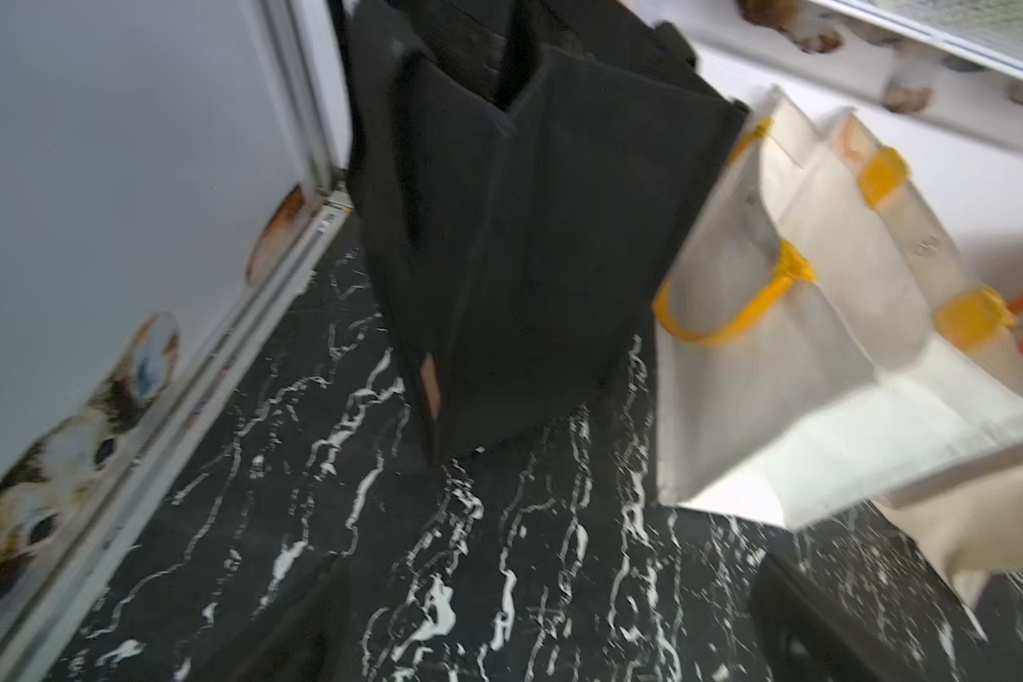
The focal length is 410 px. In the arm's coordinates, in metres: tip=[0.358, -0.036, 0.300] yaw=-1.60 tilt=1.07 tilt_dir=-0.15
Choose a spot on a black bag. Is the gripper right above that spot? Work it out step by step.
Black bag: at (545, 135)
Where the gripper would land: (474, 620)
Error right in the image ≈ 0.000 m
Error up in the image ≈ 0.204 m
Image right, in the arm's axes = (cos(yaw), sin(yaw)) = (cos(-1.60), sin(-1.60)) = (-0.029, -1.000)
Image up, in the arm's axes = (-sin(yaw), cos(yaw)) = (1.000, -0.029)
Move = error right × image right + error up × image up = 0.000 × (-0.029, -1.000) + 0.204 × (1.000, -0.029) = (0.204, -0.006) m
Target = tip + move = (0.358, -0.036) + (0.204, -0.006) = (0.562, -0.042) m
Length of the move = √(0.204² + (-0.006)²) = 0.204 m
Lined up (within 0.02 m)? 0.204 ≥ 0.02, so no
